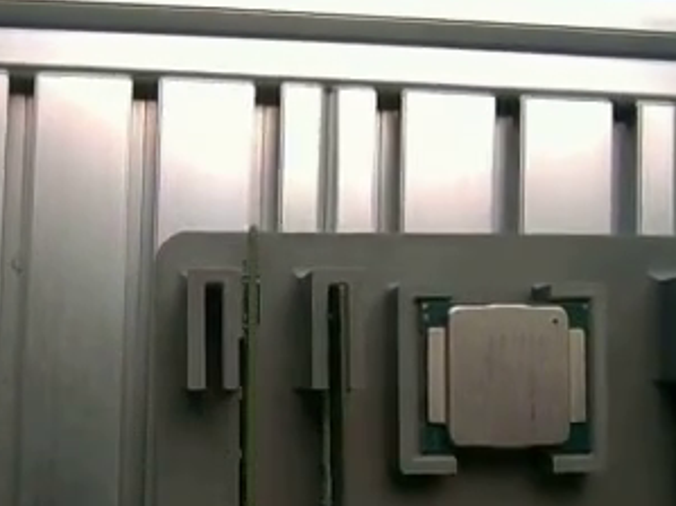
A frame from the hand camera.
<question>Is the processor near column 505, row 376 less than 400 millimeters from the camera?
A. Yes
B. No</question>
<answer>A</answer>
<question>Would you say the surface at column 252, row 57 or the surface at column 193, row 294 is farther from the camera?
A. the surface at column 193, row 294
B. the surface at column 252, row 57</question>
<answer>B</answer>
<question>Looking at this photo, what's the depth of the surface at column 622, row 46?
A. 328 millimeters
B. 1314 millimeters
C. 657 millimeters</question>
<answer>A</answer>
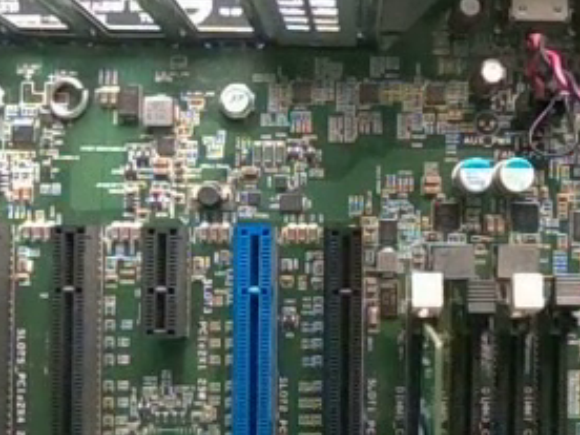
<question>Is the blue slot strip near column 253, row 431 less than 100 millimeters from the camera?
A. No
B. Yes</question>
<answer>A</answer>
<question>Looking at this photo, what's the depth of the surface at column 423, row 211?
A. 196 millimeters
B. 102 millimeters
C. 377 millimeters</question>
<answer>A</answer>
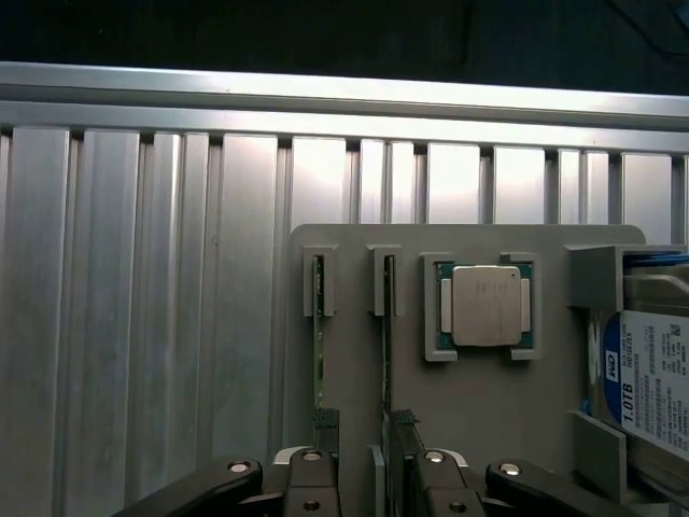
<question>Is the ribbed metal counter near column 163, row 322 less than 200 millimeters from the camera?
A. No
B. Yes</question>
<answer>A</answer>
<question>Looking at this photo, what's the depth of the ram near column 384, row 355?
A. 25 millimeters
B. 107 millimeters
C. 52 millimeters
D. 223 millimeters</question>
<answer>D</answer>
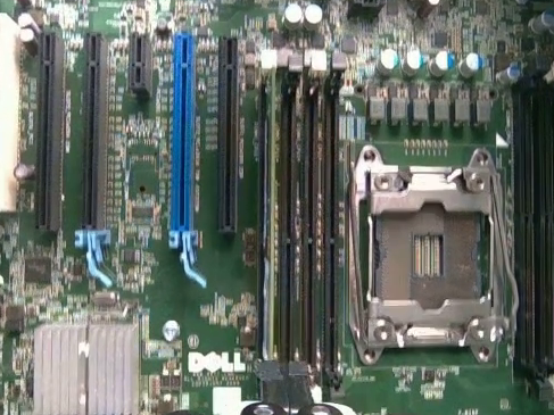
<question>Is the ram near column 273, row 216 less than 400 millimeters from the camera?
A. Yes
B. No</question>
<answer>A</answer>
<question>Looking at this photo, what's the depth of the motherboard near column 149, row 307?
A. 131 millimeters
B. 207 millimeters</question>
<answer>B</answer>
